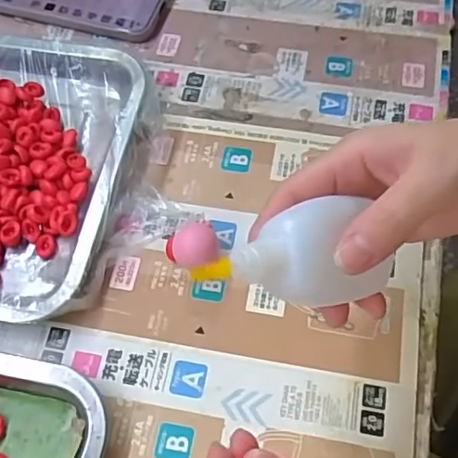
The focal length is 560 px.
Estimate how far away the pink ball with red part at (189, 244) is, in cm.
35.2
